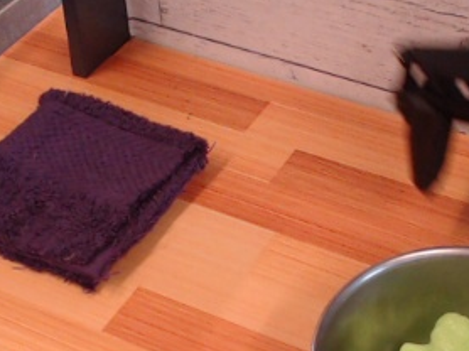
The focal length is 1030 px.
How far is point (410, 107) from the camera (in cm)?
45.6
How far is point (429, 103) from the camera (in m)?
0.440
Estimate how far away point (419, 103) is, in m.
0.441
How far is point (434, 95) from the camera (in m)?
0.442
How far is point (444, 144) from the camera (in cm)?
47.6
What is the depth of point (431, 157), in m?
0.459
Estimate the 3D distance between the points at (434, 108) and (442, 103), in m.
0.006
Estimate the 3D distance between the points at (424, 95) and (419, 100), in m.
0.003
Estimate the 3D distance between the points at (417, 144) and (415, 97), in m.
0.024
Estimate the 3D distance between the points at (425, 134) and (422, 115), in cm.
1.0
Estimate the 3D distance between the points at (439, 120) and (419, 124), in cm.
1.0
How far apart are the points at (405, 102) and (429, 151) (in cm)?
2.4
